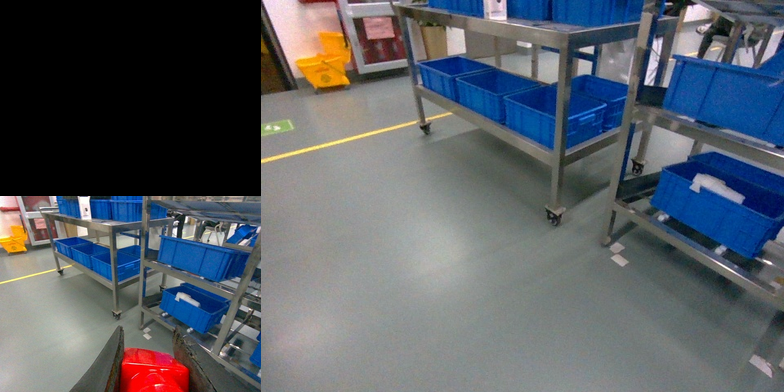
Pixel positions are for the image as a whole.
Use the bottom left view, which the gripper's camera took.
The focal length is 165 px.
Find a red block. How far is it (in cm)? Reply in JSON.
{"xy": [154, 369], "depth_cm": 7.6}
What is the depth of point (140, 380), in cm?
6.7
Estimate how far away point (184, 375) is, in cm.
6.6
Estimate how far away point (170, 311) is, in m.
1.306
